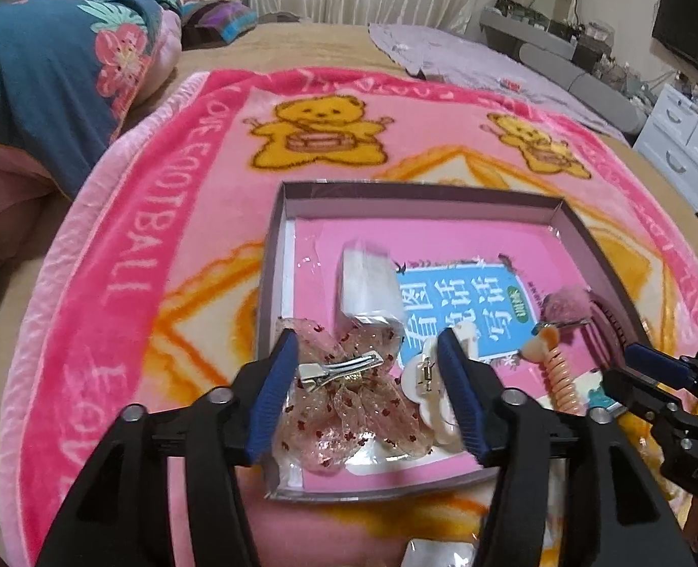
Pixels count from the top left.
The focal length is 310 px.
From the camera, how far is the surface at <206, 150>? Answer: The camera is 33.0 cm from the surface at <206, 150>.
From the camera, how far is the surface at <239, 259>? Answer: The camera is 24.1 cm from the surface at <239, 259>.
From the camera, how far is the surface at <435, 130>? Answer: The camera is 40.4 cm from the surface at <435, 130>.
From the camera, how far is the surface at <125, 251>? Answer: The camera is 23.5 cm from the surface at <125, 251>.
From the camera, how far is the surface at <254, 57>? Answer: The camera is 64.3 cm from the surface at <254, 57>.
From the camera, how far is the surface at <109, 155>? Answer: The camera is 26.3 cm from the surface at <109, 155>.
